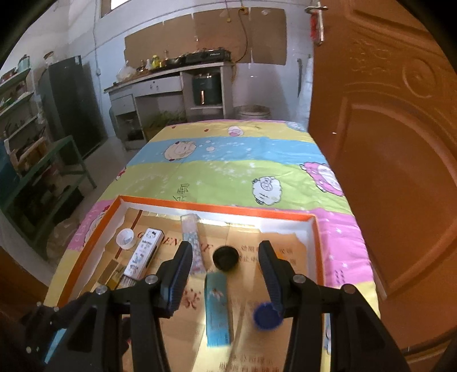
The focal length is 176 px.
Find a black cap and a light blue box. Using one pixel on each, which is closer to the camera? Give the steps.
Black cap: pixel (226, 257), depth ≈ 19.1 cm
Light blue box: pixel (217, 306), depth ≈ 15.0 cm
Comparison: 15.0 < 19.1
Answer: light blue box
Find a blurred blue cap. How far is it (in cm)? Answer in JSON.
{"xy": [266, 314], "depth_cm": 13.9}
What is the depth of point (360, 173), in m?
0.39
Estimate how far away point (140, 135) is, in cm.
161.9
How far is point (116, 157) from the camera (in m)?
1.64
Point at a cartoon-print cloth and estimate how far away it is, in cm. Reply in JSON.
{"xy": [228, 160], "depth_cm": 36.4}
